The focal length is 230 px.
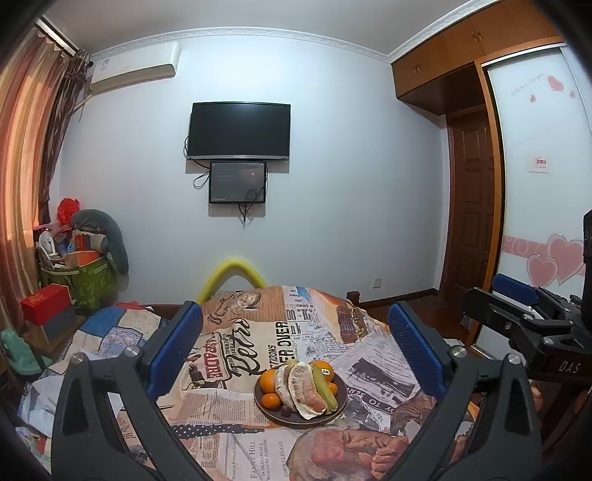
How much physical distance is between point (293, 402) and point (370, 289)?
1.808 metres

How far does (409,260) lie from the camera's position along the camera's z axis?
6.850 ft

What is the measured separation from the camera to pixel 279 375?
0.382m

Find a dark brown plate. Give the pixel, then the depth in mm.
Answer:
(288,421), 313 mm

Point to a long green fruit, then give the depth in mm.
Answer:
(326, 390), 361 mm

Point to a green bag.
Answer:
(88, 281)

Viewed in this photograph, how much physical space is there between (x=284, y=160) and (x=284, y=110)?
15.22 inches

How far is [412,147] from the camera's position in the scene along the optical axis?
6.191ft

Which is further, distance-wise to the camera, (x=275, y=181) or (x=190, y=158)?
(x=275, y=181)

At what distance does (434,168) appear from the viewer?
2.002m

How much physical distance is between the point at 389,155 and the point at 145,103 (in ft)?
6.989

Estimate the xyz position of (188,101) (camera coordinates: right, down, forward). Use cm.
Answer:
(-82.2, -104.1, 135.7)

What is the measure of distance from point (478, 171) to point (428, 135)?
65.7cm

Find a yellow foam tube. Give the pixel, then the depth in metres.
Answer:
(236, 268), 1.638 metres

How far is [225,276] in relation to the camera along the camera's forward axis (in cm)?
162.5

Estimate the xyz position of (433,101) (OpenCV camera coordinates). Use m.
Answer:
(1.336, -1.336, 1.619)

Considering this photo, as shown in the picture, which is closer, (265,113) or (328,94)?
(265,113)

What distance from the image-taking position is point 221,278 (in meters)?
1.616

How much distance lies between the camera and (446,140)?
1.910 meters

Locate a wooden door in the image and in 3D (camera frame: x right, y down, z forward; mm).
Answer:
(470,207), at (1689, -301, 1732)

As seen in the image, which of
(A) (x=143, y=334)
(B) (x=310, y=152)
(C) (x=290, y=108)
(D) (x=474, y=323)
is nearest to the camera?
(A) (x=143, y=334)

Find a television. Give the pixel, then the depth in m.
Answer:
(238, 131), 1.434 m

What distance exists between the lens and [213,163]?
1.425 metres
